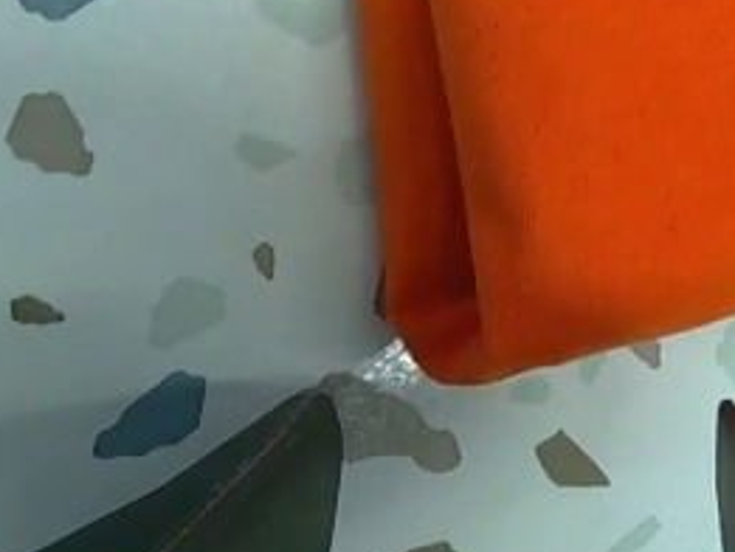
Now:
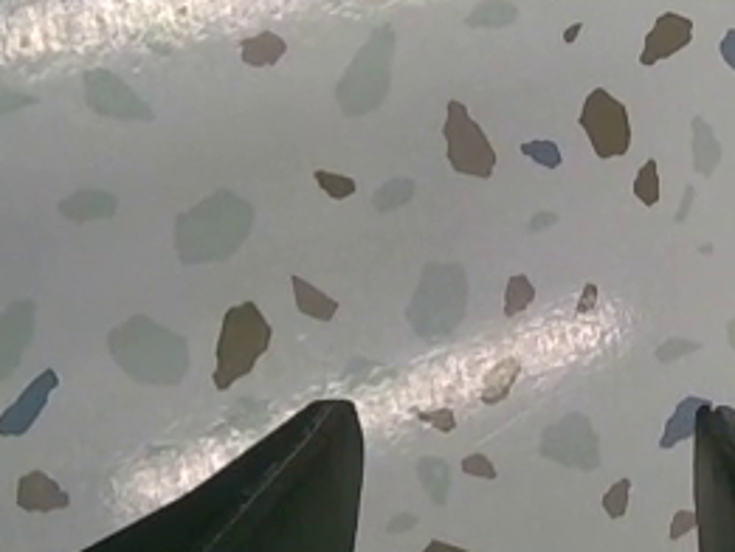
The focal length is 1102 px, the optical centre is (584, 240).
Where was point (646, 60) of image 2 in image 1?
out of view
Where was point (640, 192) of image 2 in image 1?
out of view
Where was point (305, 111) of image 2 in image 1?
out of view
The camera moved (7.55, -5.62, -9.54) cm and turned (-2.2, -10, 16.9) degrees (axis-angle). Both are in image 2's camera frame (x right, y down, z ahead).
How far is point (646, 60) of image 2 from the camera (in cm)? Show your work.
In image 1: out of view, so can't triangulate
Depth by eye ≈ 30.2 cm
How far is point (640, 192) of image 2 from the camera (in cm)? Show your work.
In image 1: out of view, so can't triangulate
Depth by eye ≈ 30.4 cm
